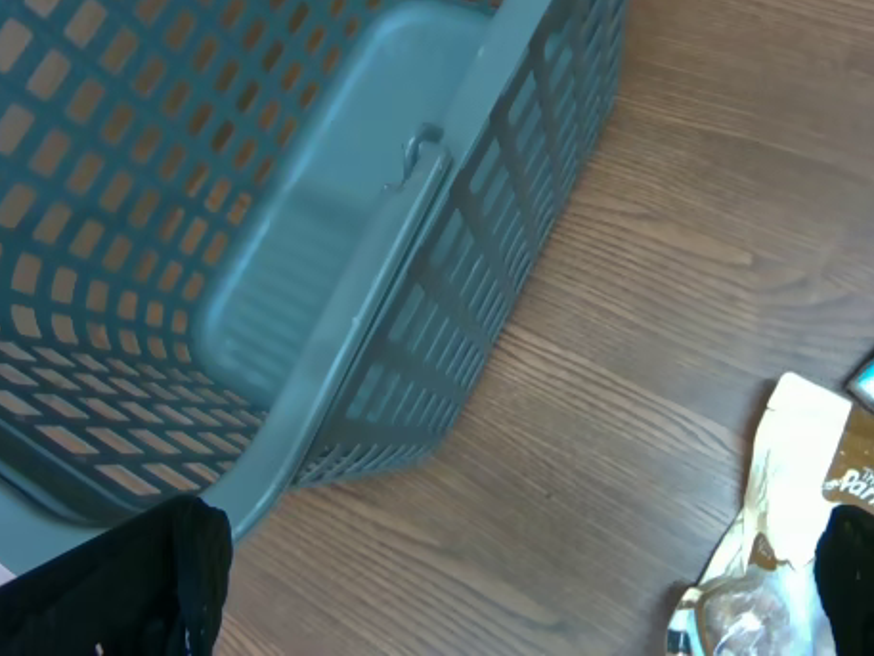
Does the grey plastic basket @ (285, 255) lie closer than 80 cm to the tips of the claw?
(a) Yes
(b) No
(a)
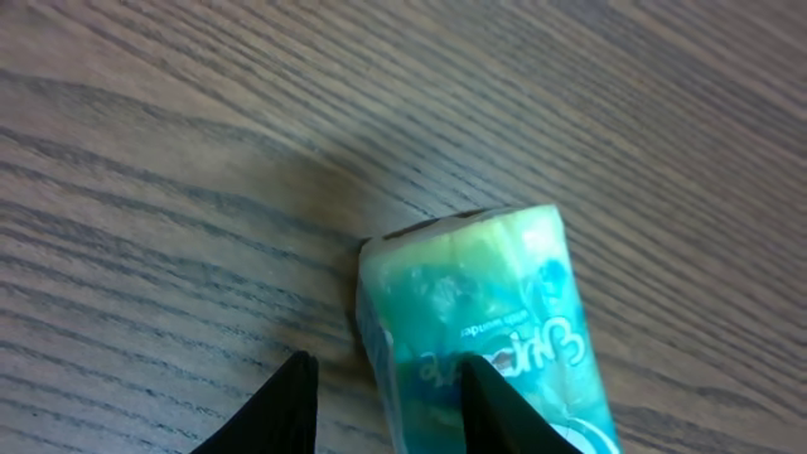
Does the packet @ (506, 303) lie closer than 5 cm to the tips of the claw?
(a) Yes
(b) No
(a)
